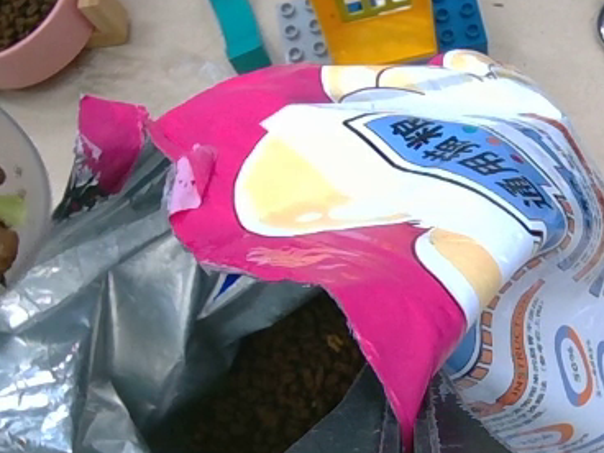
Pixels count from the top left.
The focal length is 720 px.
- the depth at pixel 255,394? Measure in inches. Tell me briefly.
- The depth of pixel 255,394 is 13.4in.
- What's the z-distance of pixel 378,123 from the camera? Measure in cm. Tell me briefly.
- The depth of pixel 378,123 is 17.6cm.
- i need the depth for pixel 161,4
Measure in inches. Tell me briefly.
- Pixel 161,4 sits 22.1in from the camera.
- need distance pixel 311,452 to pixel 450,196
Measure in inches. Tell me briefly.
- As the crow flies, pixel 311,452 to pixel 450,196 is 3.0in.
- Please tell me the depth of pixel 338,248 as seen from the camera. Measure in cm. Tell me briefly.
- Relative to the camera, pixel 338,248 sits at a depth of 13.8cm.
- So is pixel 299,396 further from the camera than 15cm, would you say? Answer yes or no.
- Yes
